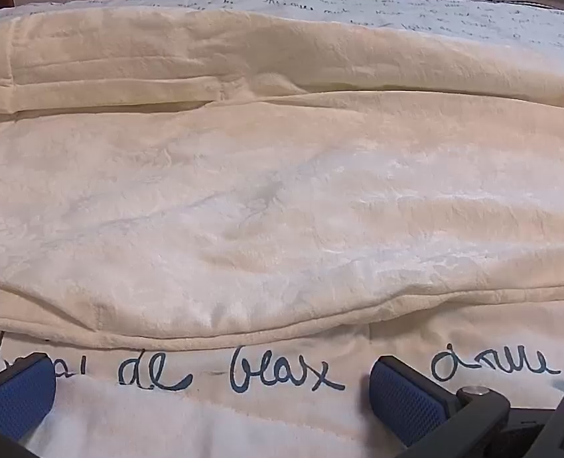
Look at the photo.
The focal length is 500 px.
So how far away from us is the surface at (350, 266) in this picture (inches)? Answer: 7.5 in.
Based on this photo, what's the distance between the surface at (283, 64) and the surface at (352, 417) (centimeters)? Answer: 24.2 cm.
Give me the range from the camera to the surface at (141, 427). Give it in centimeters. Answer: 13.8 cm.
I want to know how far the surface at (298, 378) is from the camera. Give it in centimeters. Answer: 15.5 cm.
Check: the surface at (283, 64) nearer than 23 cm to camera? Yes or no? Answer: No.
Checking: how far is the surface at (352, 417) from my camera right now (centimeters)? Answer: 14.6 cm.
